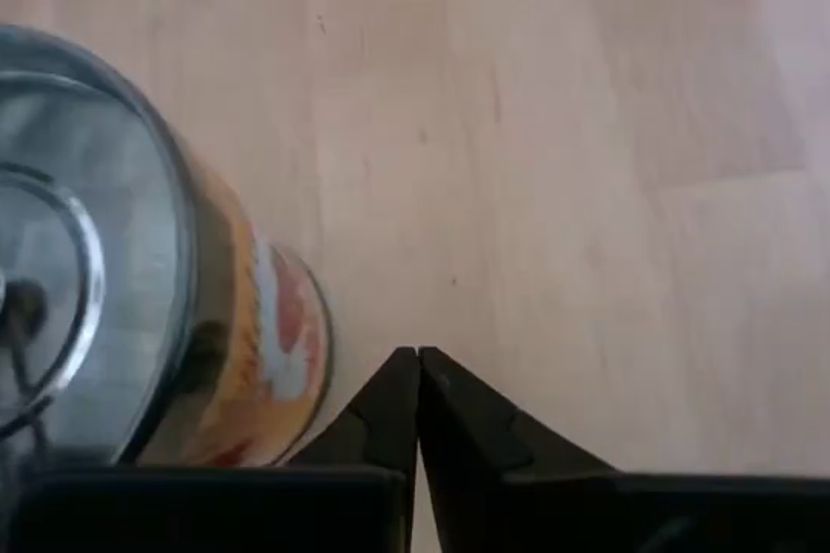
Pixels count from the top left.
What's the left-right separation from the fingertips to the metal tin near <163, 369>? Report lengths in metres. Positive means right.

-0.035

